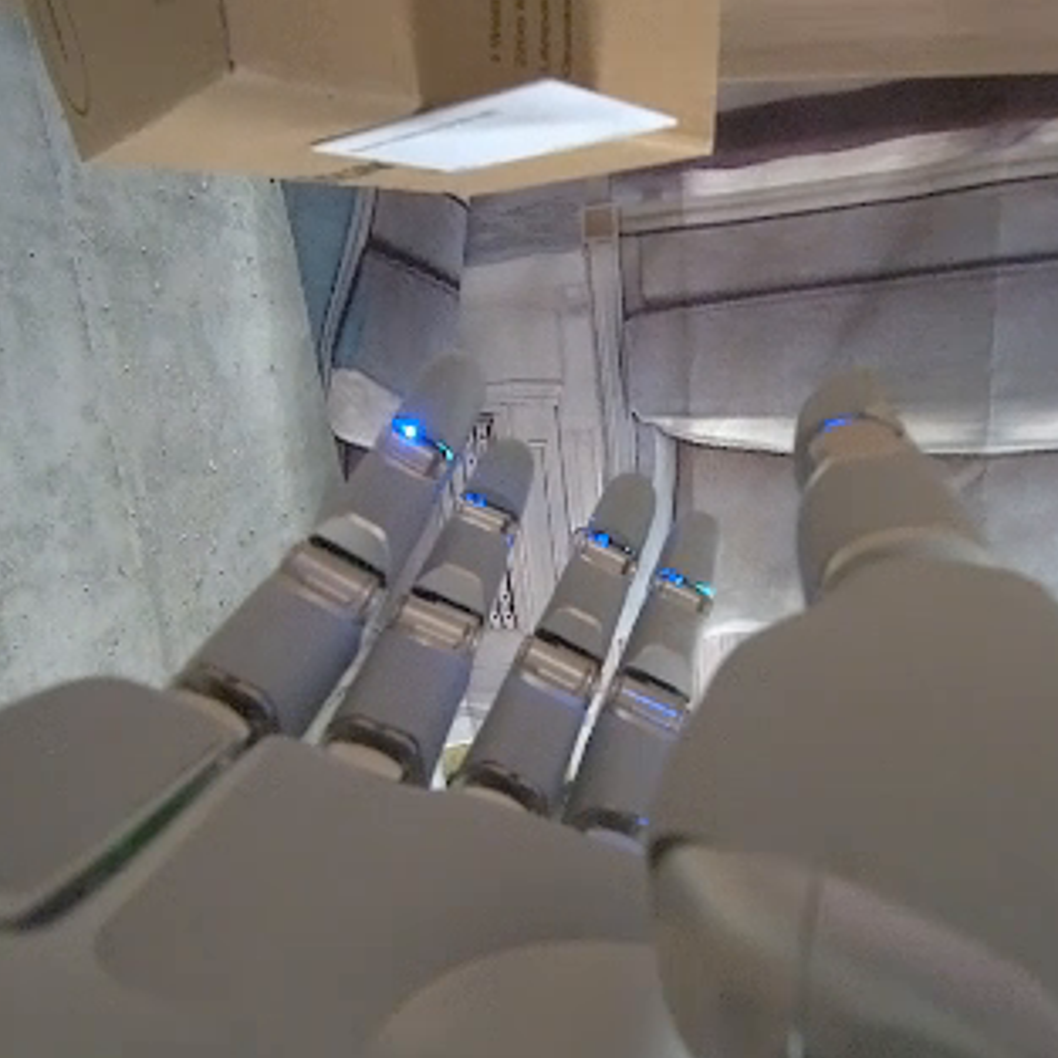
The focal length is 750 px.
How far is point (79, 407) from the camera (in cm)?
46.2
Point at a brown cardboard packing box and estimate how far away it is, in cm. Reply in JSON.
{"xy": [376, 72], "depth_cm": 16.7}
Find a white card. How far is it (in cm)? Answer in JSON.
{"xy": [491, 126], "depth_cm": 18.8}
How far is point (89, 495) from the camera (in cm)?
47.3
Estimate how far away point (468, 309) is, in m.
0.607
